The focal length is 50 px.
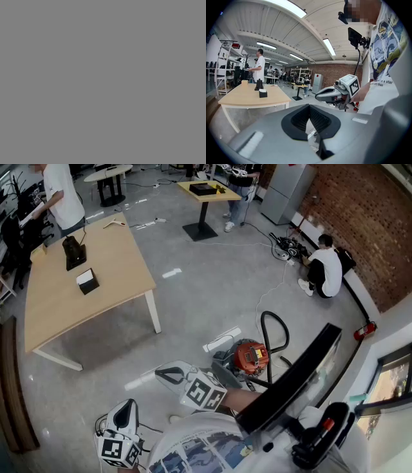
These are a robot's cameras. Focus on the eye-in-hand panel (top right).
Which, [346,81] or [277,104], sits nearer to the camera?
[346,81]

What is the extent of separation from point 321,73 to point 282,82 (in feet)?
15.19

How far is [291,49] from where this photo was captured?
2.64 m

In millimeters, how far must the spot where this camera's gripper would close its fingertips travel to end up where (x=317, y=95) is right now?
95

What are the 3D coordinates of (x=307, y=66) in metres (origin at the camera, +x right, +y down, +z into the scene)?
(-0.181, -1.668, 5.001)

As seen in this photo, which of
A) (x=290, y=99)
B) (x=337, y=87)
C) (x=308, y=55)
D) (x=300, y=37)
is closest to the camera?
(x=337, y=87)

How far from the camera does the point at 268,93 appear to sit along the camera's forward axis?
66.1cm

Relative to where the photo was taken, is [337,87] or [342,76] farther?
[342,76]

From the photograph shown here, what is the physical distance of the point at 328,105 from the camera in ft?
6.89

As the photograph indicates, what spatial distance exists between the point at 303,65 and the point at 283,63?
8.611 feet

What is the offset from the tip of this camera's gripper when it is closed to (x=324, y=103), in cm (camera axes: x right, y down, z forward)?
(77.4, 106.9, 218.6)

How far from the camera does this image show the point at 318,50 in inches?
106.95

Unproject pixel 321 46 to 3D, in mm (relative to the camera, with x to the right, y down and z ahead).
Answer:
(703, -1885, 2235)

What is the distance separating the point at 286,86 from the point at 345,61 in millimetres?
4926

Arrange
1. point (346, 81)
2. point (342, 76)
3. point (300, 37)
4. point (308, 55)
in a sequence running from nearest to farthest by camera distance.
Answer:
1. point (346, 81)
2. point (300, 37)
3. point (342, 76)
4. point (308, 55)

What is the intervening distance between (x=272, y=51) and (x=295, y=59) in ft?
7.76

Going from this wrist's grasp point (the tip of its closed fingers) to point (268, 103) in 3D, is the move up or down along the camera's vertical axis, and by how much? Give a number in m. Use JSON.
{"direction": "down", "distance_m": 0.212}

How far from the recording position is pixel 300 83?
7.023 feet

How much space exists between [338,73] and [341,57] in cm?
113.0

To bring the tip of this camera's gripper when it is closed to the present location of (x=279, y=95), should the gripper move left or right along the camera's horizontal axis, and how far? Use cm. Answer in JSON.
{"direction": "left", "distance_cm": 50.2}

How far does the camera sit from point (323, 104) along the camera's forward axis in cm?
214.8

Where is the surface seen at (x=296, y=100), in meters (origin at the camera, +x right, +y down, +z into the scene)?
(-0.563, 0.881, 2.162)

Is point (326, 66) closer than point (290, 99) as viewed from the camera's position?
No

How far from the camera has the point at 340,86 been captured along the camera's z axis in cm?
19.3

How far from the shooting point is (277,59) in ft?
16.50

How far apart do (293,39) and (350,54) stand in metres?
3.25

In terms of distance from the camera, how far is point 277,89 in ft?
3.34
